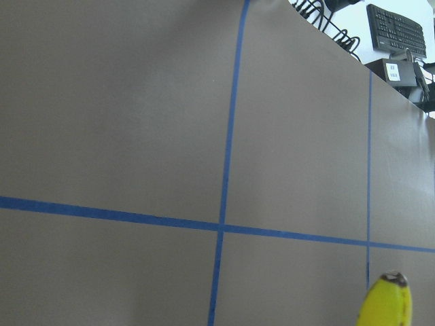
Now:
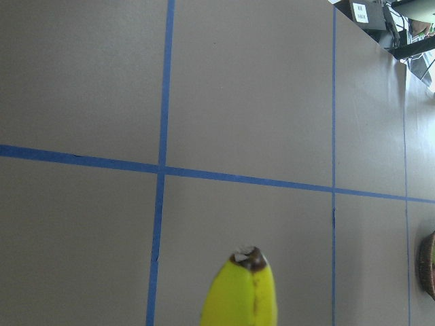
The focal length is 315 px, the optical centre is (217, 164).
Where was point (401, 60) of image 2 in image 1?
[430, 114]
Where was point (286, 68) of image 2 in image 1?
[327, 130]
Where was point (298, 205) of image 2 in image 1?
[336, 259]
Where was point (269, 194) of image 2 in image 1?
[310, 249]
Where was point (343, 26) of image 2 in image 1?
[378, 88]
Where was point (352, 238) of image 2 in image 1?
hidden
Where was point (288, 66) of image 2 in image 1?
[329, 128]
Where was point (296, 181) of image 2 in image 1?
[334, 236]
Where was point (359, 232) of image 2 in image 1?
hidden
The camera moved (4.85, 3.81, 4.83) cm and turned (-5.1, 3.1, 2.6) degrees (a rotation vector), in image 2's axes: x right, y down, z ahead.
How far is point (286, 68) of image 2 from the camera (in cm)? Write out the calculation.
In image 1: (327, 130)
Lens distortion: small
With the camera's turn undone = (327, 130) rotated by (5.1, -3.1, -2.6) degrees = (307, 98)
Shift in y = 98 - 68 = 30 px
Pixels from centre = 98 - 164 = -66 px
Depth = (focal length × move down - pixels from centre × move ahead) / shift = (315 × 3.81 - (-66) × 4.83) / 30 = (1200.15 - (-318.78)) / 30 = 1518.93 / 30 = 50.6 cm
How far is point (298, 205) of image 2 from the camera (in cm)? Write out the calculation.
In image 1: (336, 259)
Lens distortion: small
With the camera's turn undone = (336, 259) rotated by (5.1, -3.1, -2.6) degrees = (318, 223)
Shift in x = 318 - 298 = 20 px
Pixels from centre = 318 - 217 = 101 px
Depth = (focal length × move right - pixels from centre × move ahead) / shift = (315 × 4.85 - 101 × 4.83) / 20 = (1527.75 - 487.83) / 20 = 1039.92 / 20 = 52.0 cm
